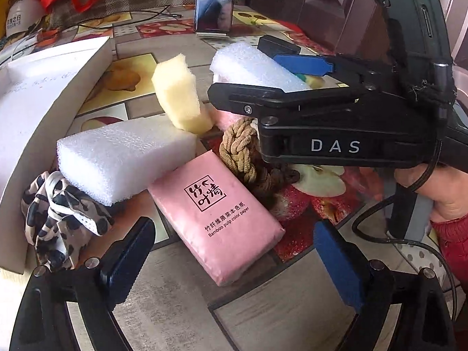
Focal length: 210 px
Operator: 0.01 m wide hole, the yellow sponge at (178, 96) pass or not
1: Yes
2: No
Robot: 2
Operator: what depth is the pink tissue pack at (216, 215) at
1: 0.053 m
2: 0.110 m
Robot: 2
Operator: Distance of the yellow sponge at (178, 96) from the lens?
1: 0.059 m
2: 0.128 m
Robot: 2
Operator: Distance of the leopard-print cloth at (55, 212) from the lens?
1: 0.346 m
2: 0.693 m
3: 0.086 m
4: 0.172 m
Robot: 3
